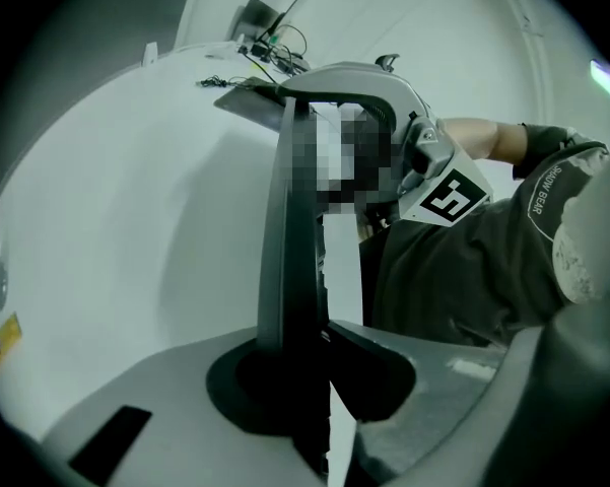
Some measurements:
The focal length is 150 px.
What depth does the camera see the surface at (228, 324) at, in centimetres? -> 12.7
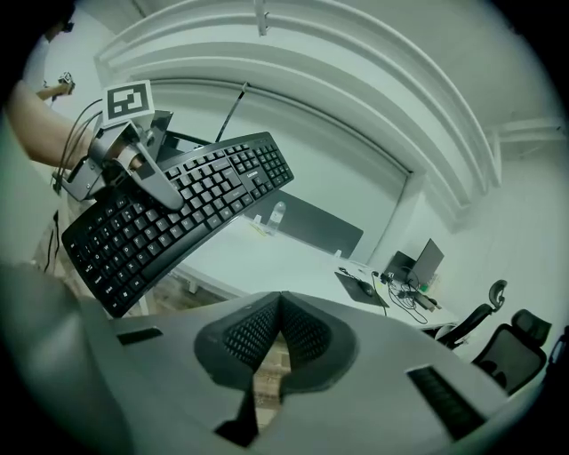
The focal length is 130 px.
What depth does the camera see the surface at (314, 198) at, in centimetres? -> 109.1
